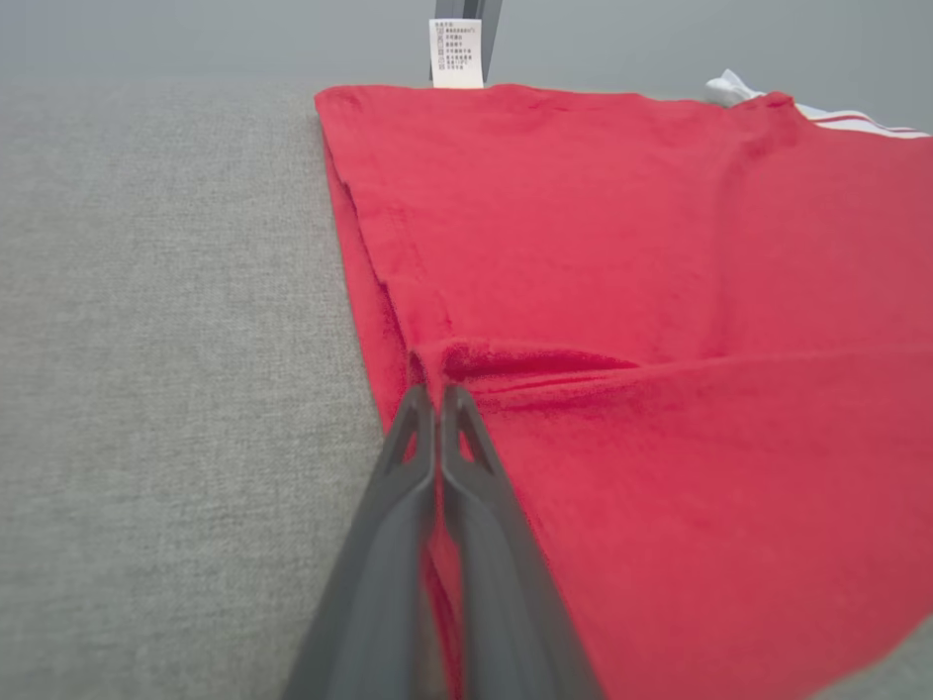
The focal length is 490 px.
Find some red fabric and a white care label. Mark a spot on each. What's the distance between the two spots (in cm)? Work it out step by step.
Red fabric: pixel (738, 300), depth ≈ 15.8 cm
White care label: pixel (452, 33), depth ≈ 23.3 cm
Difference in the image plane ≈ 16.1 cm
Depth difference = 23.3 - 15.8 = 7.5 cm
Straight-line distance = sqrt(difference in the image plane^2 + depth difference^2) = sqrt(16.1^2 + 7.5^2) = 17.8 cm
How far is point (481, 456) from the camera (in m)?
0.083
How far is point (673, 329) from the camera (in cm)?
14.4
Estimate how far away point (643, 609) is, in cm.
9.3
